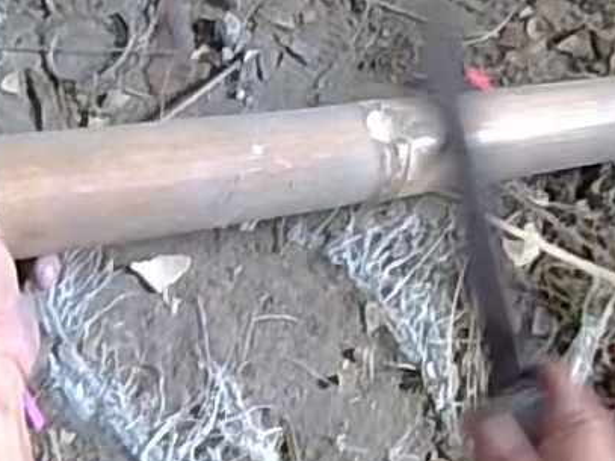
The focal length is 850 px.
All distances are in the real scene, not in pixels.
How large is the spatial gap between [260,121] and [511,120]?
0.17m

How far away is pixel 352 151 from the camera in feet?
1.74

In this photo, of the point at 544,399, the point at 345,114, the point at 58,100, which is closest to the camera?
the point at 544,399

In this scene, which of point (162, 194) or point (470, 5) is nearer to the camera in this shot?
point (162, 194)

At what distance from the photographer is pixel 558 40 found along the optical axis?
84.2cm

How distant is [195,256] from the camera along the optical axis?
0.74 meters

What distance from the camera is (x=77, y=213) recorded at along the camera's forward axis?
1.490 ft

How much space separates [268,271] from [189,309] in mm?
77

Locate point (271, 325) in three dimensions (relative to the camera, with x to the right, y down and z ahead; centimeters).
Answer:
(-3.1, 8.1, 72.1)

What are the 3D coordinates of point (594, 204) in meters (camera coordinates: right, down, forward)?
(0.259, -0.023, 0.778)

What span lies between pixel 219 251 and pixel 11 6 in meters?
0.33

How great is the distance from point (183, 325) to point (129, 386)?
67 millimetres

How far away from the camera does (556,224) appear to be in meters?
0.77

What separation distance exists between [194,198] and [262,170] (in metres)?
0.04

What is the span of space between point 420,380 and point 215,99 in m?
0.33

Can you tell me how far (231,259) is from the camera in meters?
0.75

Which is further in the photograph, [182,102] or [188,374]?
[182,102]

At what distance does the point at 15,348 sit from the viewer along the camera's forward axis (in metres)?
0.43

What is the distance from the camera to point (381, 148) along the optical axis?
0.54 metres

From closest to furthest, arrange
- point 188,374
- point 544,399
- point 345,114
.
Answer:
1. point 544,399
2. point 345,114
3. point 188,374

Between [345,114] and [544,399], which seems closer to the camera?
[544,399]

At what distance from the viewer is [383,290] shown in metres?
0.74

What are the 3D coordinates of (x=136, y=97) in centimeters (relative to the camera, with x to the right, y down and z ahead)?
(-16.2, -12.6, 80.5)
